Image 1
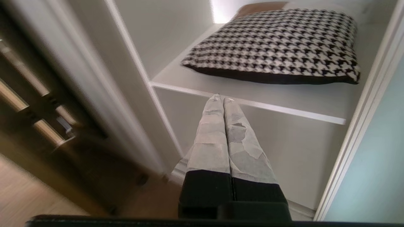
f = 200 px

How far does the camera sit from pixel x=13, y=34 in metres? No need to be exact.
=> About 0.64 m
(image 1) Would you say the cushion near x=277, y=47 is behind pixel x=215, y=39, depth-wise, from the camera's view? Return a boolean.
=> False
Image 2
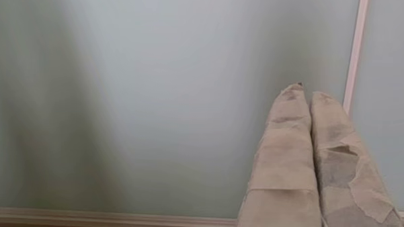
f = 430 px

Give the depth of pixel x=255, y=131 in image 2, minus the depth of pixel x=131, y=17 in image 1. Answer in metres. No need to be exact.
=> 0.17 m
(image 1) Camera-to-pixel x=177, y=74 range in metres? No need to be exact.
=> About 0.68 m
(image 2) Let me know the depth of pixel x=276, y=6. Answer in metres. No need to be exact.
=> About 0.63 m
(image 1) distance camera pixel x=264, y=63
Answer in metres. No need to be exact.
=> About 0.47 m
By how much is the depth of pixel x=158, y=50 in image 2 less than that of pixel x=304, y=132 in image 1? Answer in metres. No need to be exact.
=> 0.25 m
